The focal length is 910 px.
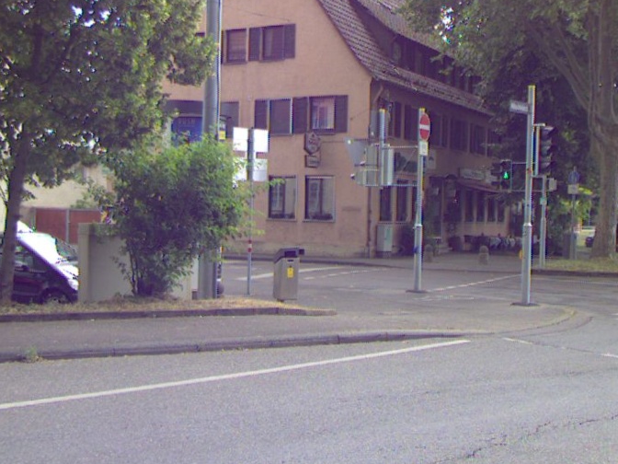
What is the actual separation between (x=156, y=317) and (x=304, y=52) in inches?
973

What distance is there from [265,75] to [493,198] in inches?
700

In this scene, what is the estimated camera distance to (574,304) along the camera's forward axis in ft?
55.7

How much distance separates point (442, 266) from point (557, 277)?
12.8ft

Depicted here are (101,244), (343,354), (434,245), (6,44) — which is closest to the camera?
(343,354)

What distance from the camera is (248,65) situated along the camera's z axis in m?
36.1

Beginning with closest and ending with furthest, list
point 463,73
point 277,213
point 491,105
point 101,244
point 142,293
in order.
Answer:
point 142,293 → point 101,244 → point 277,213 → point 491,105 → point 463,73

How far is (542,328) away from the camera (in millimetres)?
13212

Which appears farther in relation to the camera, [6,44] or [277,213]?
[277,213]

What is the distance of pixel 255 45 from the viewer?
35905 millimetres

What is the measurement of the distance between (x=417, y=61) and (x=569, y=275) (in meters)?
17.6

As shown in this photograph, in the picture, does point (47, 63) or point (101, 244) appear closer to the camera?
point (47, 63)

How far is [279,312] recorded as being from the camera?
40.3ft

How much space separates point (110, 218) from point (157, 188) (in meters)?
0.83

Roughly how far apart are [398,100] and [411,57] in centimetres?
379

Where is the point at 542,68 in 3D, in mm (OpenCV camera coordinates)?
(8873, -6048, 35546)

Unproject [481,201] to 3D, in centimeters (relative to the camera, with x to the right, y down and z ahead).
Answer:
(870, -152, 4691)

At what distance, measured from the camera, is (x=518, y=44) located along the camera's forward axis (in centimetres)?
3509

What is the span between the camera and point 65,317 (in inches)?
429

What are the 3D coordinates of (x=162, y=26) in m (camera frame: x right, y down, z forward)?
(-2.05, -2.76, 12.49)

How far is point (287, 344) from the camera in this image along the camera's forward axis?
10.4 metres

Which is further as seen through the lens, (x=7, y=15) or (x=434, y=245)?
(x=434, y=245)

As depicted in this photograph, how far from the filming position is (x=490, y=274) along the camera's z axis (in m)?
25.3
